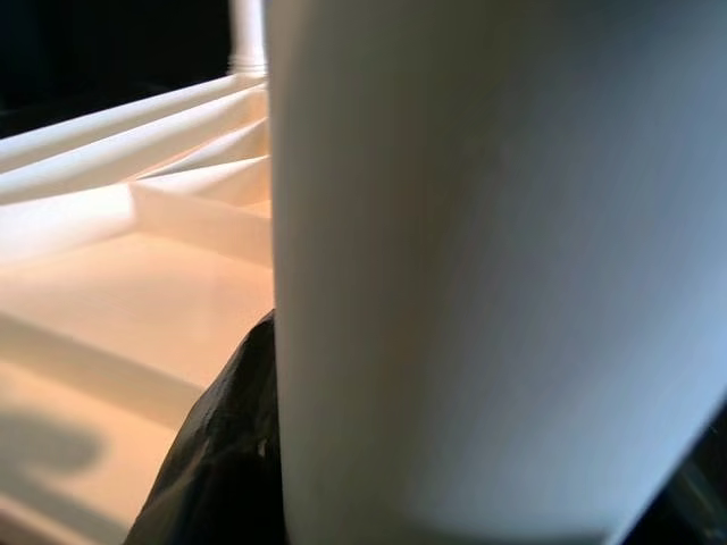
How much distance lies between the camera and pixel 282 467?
6.3 cm

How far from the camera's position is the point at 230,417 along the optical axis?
63 mm

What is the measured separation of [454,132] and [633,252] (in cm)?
2.3

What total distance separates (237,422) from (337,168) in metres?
0.04

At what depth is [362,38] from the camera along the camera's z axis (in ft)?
0.16

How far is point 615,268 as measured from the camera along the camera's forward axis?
49 millimetres

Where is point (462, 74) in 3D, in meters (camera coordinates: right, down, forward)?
(0.010, -0.019, 0.046)

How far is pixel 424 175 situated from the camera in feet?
0.17

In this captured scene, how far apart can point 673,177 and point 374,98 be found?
0.03 metres

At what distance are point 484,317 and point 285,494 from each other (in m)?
0.04

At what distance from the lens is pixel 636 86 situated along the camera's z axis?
0.04 m

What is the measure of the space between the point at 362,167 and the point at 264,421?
0.120 ft

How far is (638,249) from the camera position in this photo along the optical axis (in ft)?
0.16

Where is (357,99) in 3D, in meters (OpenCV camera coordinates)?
(-0.001, -0.018, 0.050)

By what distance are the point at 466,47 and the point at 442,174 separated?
0.041 ft

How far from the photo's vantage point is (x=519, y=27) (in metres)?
0.04

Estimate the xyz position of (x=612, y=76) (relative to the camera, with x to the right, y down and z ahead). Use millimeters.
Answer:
(24, -18, 44)

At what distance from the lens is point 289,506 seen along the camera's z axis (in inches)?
2.52
